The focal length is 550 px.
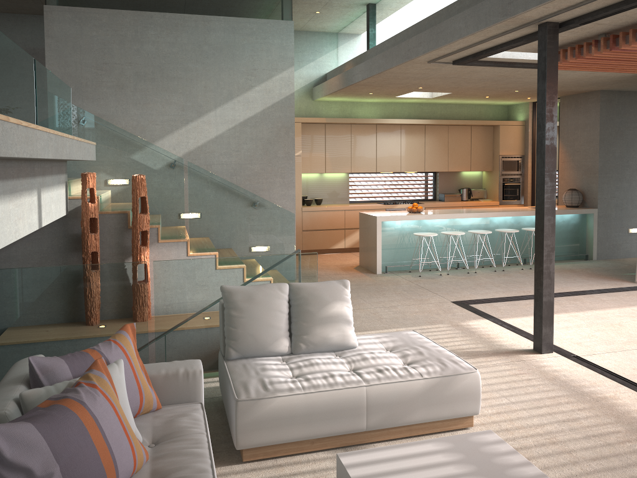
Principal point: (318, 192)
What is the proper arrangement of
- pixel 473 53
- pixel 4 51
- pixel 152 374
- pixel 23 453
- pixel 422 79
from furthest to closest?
pixel 422 79
pixel 473 53
pixel 4 51
pixel 152 374
pixel 23 453

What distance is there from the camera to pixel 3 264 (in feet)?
19.2

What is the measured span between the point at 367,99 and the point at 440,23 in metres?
4.82

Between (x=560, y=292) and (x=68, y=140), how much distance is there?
6.21 meters

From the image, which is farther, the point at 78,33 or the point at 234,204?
the point at 78,33

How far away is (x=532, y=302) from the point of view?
270 inches

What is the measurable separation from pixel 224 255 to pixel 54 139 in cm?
307

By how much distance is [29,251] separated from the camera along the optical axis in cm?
590

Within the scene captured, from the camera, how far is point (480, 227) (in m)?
9.16

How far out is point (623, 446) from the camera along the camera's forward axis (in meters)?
3.34

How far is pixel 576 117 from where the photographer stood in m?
10.0

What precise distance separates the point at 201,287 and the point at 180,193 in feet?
7.28

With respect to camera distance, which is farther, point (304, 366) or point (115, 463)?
point (304, 366)

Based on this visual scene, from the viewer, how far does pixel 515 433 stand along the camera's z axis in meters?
3.52

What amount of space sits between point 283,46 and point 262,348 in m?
5.25

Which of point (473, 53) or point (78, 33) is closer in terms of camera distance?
point (473, 53)

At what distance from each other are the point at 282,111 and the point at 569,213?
5.26 metres

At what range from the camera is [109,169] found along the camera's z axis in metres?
6.15

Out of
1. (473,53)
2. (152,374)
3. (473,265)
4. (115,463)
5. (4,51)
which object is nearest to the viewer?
(115,463)

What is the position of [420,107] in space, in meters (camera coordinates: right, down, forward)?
(2.14, -1.78, 11.47)

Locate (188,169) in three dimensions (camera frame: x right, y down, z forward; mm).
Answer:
(-1507, -270, 6385)

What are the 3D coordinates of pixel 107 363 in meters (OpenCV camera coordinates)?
(-1.05, 0.85, 2.74)

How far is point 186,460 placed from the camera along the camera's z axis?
2458mm
